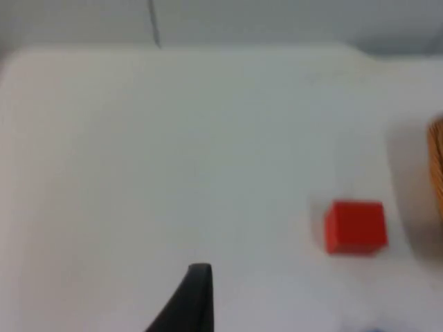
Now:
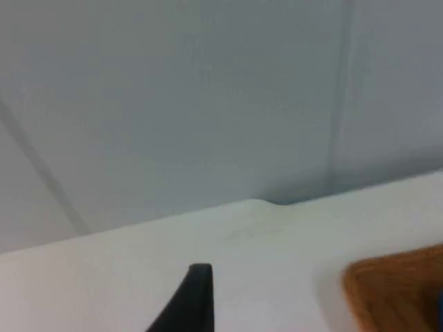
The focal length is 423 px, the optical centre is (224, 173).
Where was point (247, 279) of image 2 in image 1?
[332, 128]
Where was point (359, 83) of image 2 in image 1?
out of view
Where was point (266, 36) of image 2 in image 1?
out of view
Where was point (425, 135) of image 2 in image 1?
out of view
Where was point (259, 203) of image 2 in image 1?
[358, 58]
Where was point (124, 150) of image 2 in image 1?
out of view
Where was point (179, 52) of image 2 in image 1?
out of view
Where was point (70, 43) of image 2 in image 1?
out of view
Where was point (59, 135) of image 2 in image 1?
out of view
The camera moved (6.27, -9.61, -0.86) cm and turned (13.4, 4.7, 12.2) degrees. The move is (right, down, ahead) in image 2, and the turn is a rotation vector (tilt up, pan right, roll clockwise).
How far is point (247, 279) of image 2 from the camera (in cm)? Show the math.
Match in image 1: (332, 128)
Lens distortion: small
Without the rotation = (332, 128) rotated by (-13.4, -4.7, -12.2) degrees = (294, 209)
Disparity in y = 209 - 279 = -70 px
Pixels from centre = 209 - 173 = 36 px
Depth = (focal length * move down - pixels from centre * move ahead) / disparity = (423 * (-9.61) - 36 * (-0.86)) / (-70) = (-4065.03 - (-30.96)) / (-70) = -4034.07 / (-70) = 57.6 cm
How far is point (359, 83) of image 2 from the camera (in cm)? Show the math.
Match in image 1: out of view, so can't triangulate
Depth by eye ≈ 57.0 cm
